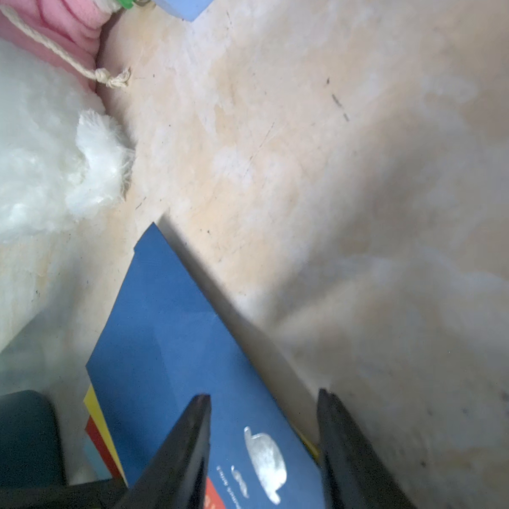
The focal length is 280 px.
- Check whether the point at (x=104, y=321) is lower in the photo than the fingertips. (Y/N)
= N
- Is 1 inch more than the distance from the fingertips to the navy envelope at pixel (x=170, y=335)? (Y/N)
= N
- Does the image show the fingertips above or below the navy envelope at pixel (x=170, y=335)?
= below
